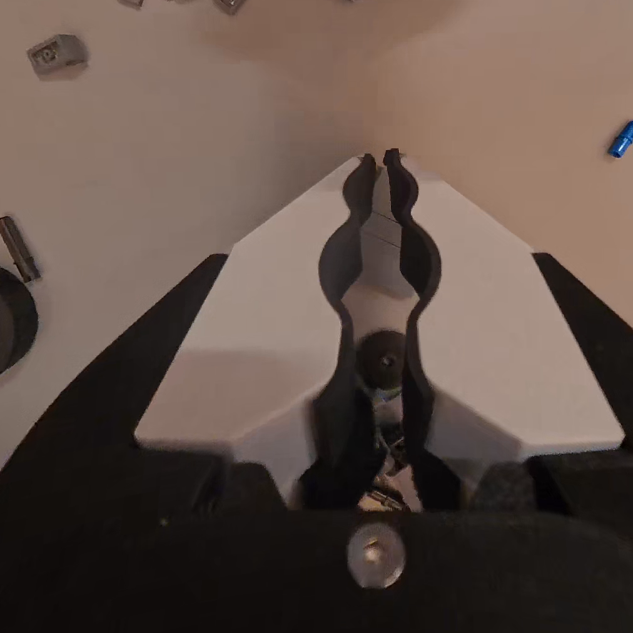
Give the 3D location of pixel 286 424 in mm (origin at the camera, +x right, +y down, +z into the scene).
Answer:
(-3, 13, 72)

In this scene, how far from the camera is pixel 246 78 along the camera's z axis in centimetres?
17.0

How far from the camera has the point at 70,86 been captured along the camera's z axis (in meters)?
0.173

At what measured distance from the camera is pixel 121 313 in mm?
201

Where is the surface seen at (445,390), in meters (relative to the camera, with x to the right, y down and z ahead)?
(0.018, 0.009, 0.072)

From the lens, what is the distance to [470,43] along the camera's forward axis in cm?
16.3

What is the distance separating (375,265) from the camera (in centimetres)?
19.2

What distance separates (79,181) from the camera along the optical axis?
18.4 centimetres

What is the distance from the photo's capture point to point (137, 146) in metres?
0.179

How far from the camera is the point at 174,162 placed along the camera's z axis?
0.181m

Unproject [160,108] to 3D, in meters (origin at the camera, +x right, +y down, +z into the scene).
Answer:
(-0.055, -0.076, 0.175)

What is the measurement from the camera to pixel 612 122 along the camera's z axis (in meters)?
0.171
